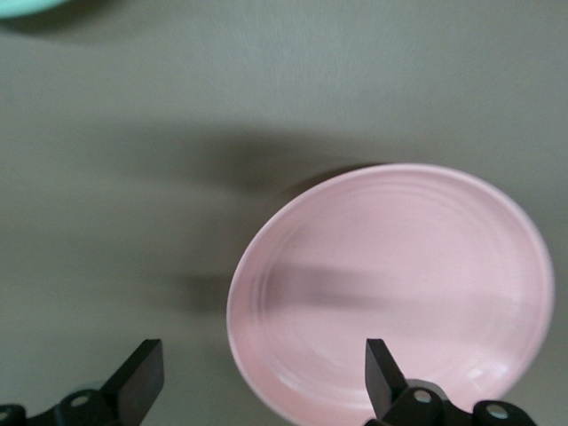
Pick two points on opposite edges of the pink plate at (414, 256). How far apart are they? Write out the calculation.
Physical size ≈ 20.3 cm
Edges: (227, 315), (551, 270)
Size in the image = √((551 - 227)² + (315 - 270)²) = 327 px
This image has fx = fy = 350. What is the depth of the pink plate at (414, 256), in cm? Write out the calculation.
Depth = focal length · physical size / size in the image = 350 · 20.3 / 327 = 21.7 cm
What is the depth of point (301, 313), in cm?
24.3
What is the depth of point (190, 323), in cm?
25.2
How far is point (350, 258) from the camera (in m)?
0.230
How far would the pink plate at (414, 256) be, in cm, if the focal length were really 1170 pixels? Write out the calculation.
Depth = focal length · physical size / size in the image = 1170 · 20.3 / 327 = 72.6 cm
